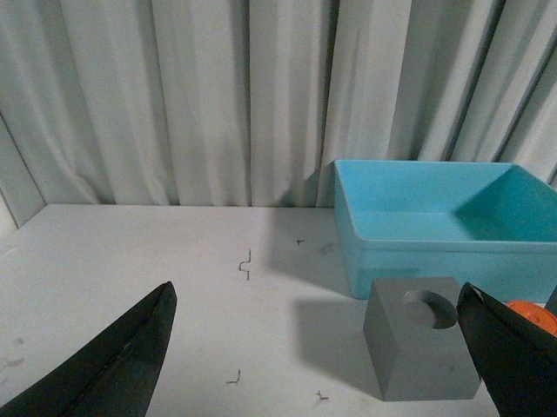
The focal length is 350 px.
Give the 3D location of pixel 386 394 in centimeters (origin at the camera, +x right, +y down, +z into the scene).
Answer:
(10.5, 17.6, 33.4)

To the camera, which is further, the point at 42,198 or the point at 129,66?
the point at 42,198

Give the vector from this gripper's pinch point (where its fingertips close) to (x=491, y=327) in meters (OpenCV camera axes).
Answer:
(0.044, 0.007, -0.017)

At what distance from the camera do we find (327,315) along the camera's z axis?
1.425 feet

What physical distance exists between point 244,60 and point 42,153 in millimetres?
382

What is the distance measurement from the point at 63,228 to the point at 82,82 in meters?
0.24

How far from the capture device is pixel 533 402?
7.4cm

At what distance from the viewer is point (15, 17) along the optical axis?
479 mm

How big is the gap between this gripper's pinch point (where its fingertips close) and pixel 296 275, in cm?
40.1

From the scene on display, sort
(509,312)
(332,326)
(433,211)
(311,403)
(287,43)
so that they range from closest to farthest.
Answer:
(509,312) → (311,403) → (332,326) → (287,43) → (433,211)

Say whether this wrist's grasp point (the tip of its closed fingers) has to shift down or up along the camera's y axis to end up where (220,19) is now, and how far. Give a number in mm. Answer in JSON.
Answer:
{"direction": "up", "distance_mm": 292}

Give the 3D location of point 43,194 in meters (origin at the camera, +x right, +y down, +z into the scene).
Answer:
(-0.438, -0.037, 0.643)

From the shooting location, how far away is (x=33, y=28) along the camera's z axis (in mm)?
488

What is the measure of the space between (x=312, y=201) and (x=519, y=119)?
0.37 metres

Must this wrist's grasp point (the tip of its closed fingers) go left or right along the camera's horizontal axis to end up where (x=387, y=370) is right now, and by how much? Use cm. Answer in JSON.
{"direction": "right", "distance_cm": 9.4}

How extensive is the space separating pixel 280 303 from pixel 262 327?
0.04m

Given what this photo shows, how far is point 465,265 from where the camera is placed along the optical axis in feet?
1.35

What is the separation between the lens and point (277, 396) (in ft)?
1.13

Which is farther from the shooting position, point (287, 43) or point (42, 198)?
point (42, 198)

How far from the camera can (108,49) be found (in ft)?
1.62

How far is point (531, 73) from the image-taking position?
514 mm

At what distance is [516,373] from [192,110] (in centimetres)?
54.1

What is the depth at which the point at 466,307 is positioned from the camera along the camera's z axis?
96mm

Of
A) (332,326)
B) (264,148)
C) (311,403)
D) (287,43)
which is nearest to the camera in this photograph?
(311,403)

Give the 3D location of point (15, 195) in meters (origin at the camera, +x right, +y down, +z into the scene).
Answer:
(-0.446, -0.032, 0.584)

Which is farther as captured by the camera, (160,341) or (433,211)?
(433,211)

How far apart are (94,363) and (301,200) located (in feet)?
1.92
